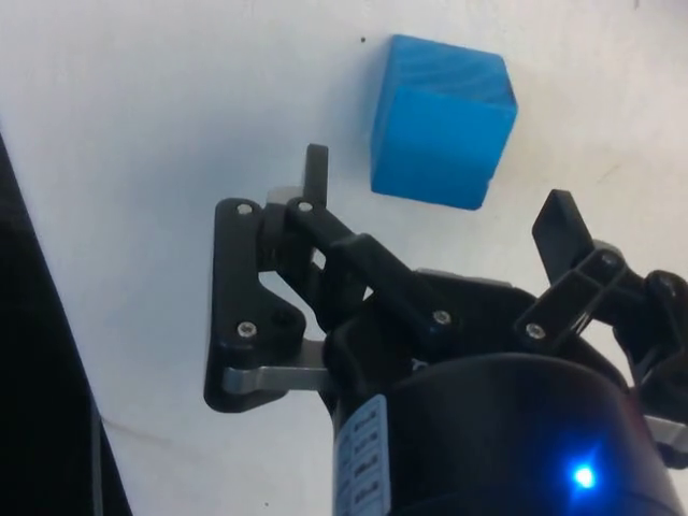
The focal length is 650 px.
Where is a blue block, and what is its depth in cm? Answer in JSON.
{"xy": [447, 108], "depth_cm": 25.3}
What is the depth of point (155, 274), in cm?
38.9
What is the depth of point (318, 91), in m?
0.306
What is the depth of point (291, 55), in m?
0.295
